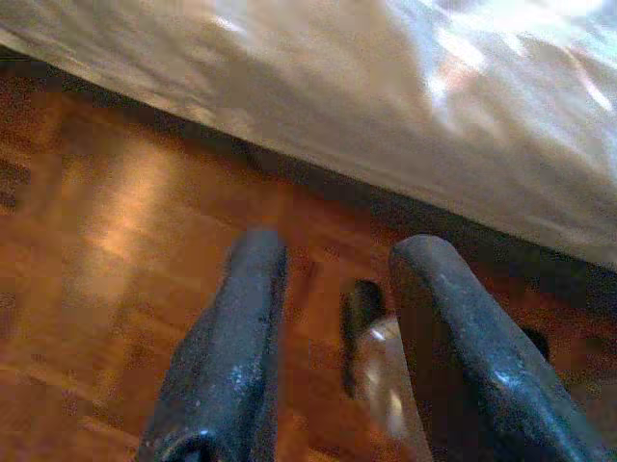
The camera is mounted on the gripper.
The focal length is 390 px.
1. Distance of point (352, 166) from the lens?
~39.4 cm
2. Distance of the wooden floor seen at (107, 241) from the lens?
~67.9 cm
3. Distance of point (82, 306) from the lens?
~67.5 cm
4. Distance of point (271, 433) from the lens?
~6.7 cm
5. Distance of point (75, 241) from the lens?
~68.0 cm
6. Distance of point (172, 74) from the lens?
~37.3 cm
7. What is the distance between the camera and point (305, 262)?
~67.8 cm
